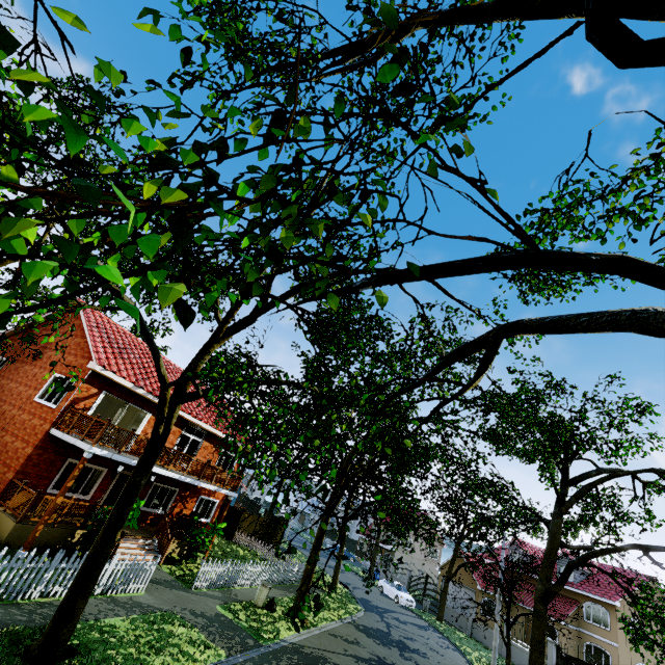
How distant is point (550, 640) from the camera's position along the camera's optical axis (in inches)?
920

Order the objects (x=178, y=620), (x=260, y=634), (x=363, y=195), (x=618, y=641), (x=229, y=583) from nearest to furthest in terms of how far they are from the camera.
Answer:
(x=363, y=195), (x=178, y=620), (x=260, y=634), (x=229, y=583), (x=618, y=641)

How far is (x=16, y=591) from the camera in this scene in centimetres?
896

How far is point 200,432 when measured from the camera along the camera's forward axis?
78.6 feet

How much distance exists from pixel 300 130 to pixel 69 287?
170 centimetres

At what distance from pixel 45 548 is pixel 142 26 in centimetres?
1738

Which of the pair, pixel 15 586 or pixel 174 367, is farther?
pixel 174 367

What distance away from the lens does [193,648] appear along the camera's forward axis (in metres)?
10.2

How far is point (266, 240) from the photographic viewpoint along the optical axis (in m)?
1.70

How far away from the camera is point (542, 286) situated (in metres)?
10.2

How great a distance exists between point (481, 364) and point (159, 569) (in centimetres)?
1778

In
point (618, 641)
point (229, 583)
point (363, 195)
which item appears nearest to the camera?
point (363, 195)

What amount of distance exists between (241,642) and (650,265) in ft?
52.3

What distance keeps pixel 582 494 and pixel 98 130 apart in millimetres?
19258

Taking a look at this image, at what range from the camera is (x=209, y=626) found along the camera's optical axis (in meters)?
11.9

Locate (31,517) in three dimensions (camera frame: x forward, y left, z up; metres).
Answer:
(11.98, 10.84, -6.69)

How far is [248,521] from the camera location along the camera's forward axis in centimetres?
2883

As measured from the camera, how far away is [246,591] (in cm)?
1708

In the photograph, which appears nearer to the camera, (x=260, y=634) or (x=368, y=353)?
(x=368, y=353)

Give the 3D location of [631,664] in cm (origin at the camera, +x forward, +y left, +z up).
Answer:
(2766, -2485, -2761)

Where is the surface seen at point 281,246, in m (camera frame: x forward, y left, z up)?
(2.70, 0.42, 0.70)

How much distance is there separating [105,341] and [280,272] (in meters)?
18.6

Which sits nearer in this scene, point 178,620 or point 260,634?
point 178,620
